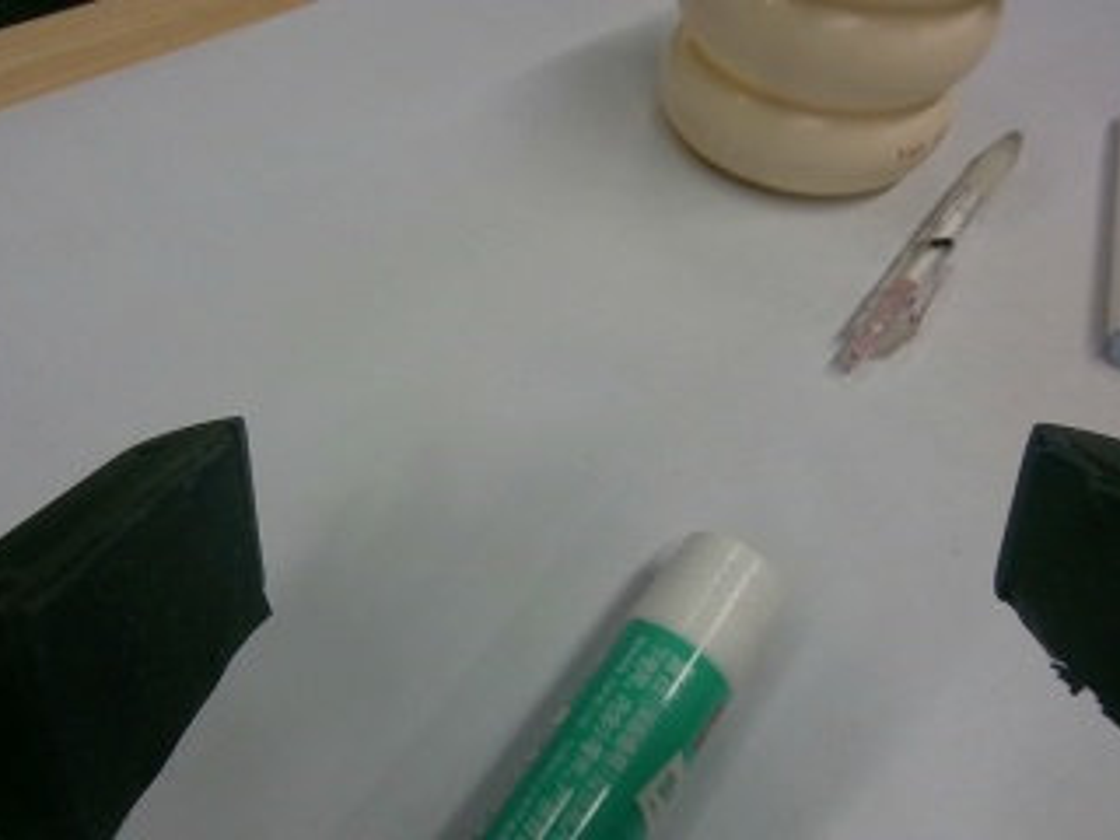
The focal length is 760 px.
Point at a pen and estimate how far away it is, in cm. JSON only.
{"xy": [887, 320], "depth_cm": 22.3}
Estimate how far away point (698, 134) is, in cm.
25.9
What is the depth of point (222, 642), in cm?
7.9
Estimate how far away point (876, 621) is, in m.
0.173
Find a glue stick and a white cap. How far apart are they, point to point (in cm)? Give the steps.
Glue stick: pixel (596, 789), depth ≈ 12.5 cm
White cap: pixel (712, 596), depth ≈ 14.7 cm
Gap across the image ≈ 3.6 cm
Depth gap = 14.7 - 12.5 = 2.2 cm
Total distance = √(gap across the image² + depth gap²) = √(3.6² + 2.2²) = 4.2 cm
